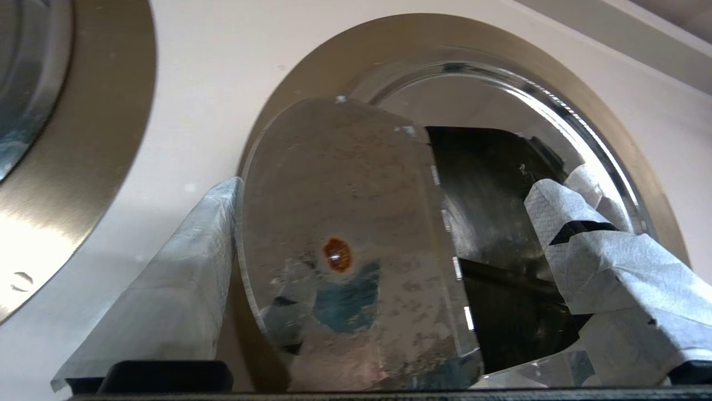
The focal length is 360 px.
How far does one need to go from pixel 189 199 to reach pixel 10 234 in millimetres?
64

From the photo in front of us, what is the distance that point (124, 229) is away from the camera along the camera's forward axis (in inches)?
5.93

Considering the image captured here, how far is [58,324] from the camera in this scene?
0.132 metres

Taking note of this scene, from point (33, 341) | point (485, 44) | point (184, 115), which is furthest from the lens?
point (485, 44)

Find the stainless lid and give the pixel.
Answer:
(344, 234)

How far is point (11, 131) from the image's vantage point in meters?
0.145

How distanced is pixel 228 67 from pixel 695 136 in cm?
38.0

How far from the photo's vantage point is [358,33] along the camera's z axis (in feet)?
0.707

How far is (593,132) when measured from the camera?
0.841 ft

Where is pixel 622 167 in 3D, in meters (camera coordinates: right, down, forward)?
(0.191, -0.025, 0.255)

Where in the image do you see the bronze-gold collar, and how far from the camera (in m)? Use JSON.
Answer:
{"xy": [312, 67], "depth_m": 0.200}

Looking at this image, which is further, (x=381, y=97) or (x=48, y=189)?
(x=381, y=97)

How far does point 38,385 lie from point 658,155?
0.404 metres

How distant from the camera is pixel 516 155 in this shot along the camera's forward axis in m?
0.225

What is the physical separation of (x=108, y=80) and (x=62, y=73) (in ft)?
0.058

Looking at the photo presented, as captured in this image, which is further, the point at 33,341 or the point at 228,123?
the point at 228,123

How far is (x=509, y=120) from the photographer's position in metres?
0.241

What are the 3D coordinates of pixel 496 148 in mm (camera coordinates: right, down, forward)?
(86, -33, 222)

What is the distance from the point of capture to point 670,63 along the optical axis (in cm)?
30.7
